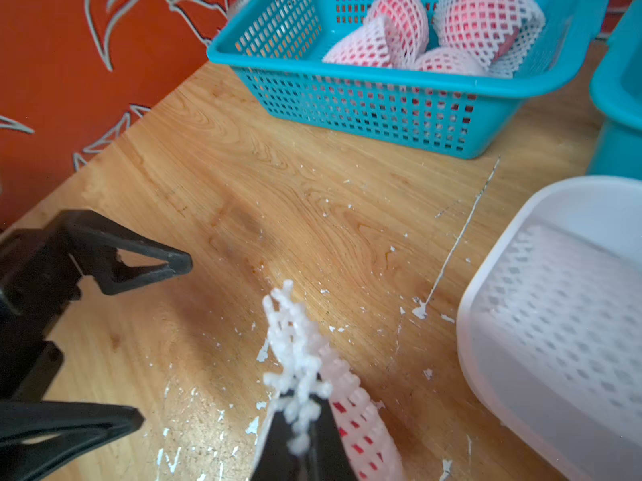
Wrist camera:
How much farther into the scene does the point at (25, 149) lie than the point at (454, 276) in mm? 189 mm
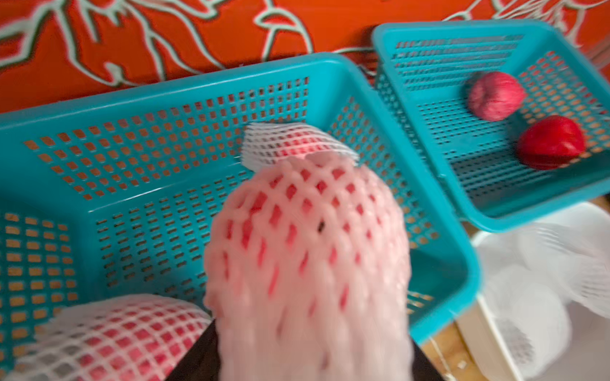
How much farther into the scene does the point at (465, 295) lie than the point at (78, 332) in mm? 41 mm
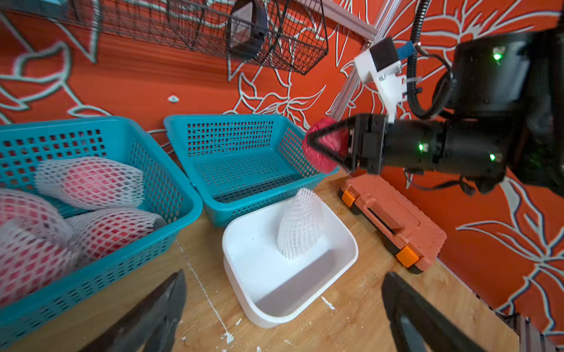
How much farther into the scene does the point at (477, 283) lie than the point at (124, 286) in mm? 281 mm
